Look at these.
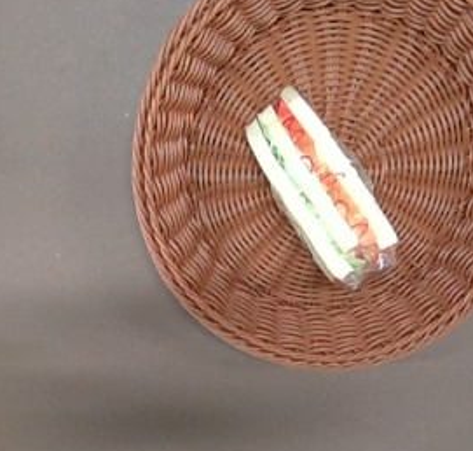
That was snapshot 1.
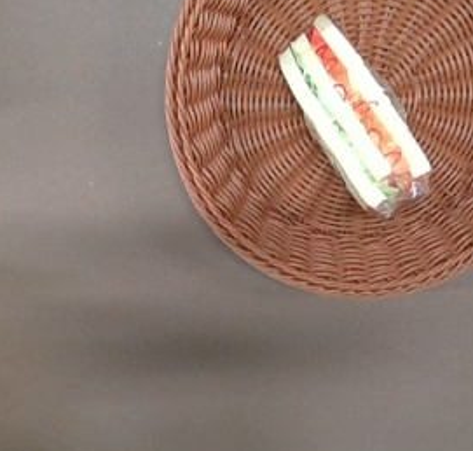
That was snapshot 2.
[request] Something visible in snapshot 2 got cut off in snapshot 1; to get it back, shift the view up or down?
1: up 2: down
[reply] 2: down
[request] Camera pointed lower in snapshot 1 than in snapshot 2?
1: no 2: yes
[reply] 1: no
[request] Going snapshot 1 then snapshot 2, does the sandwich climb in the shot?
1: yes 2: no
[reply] 1: yes
